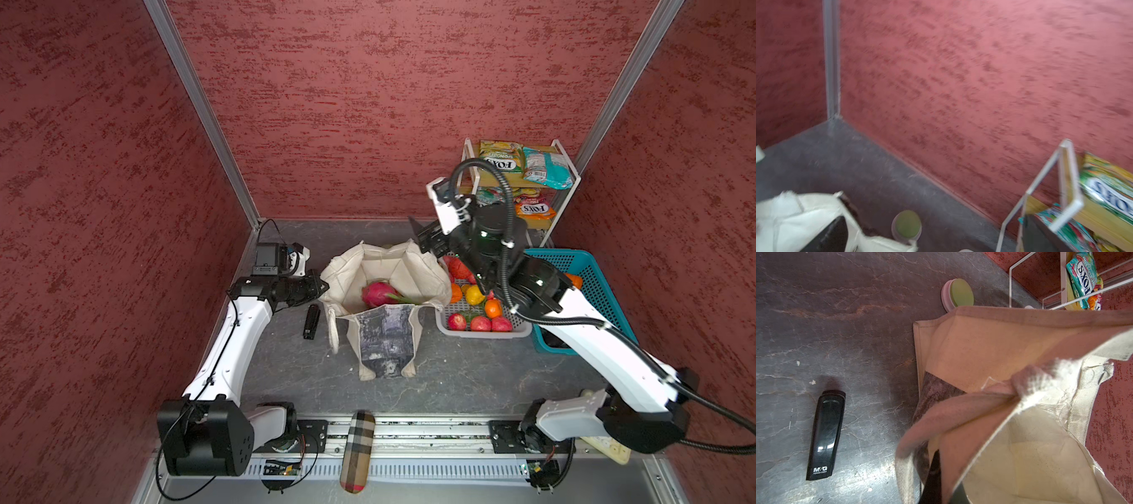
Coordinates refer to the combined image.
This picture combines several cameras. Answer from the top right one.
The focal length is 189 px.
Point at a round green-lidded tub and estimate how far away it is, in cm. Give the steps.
Pixel: (906, 226)
Edges: (892, 221), (921, 231)
Apparent size = √((921 − 892)² + (231 − 221)²) = 31 px
Actual size ≈ 8.5 cm
Depth = focal length × actual size / apparent size = 189 × 8.5 / 31 = 51.8 cm
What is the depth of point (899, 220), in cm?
53.2
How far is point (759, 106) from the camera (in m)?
0.594
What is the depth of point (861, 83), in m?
0.730
